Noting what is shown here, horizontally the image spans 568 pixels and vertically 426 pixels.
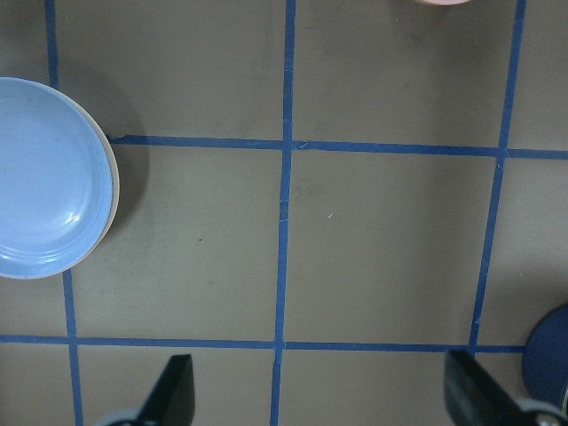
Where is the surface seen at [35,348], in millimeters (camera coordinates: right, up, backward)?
(-300, -162, -491)

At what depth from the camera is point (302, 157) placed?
0.451 m

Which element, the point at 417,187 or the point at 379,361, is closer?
the point at 417,187

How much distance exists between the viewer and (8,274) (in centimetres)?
43.2

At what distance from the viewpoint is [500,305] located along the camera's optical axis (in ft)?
1.613

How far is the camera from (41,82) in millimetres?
431

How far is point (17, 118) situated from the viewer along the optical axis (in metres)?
0.429

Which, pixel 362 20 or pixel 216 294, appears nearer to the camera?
pixel 362 20

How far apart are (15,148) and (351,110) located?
361 millimetres

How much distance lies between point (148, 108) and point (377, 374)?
1.335 ft

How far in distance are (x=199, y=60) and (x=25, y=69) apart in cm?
18.2

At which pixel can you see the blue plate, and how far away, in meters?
(44, 177), 0.445 meters

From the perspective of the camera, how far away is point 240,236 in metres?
0.468

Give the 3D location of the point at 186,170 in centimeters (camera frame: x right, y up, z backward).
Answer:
(-10.8, 4.6, -45.2)

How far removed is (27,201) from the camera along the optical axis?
0.450 meters

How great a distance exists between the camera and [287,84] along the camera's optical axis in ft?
1.428

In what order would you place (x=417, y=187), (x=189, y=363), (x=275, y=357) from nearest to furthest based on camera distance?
1. (x=189, y=363)
2. (x=417, y=187)
3. (x=275, y=357)

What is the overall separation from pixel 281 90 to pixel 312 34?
2.53 inches
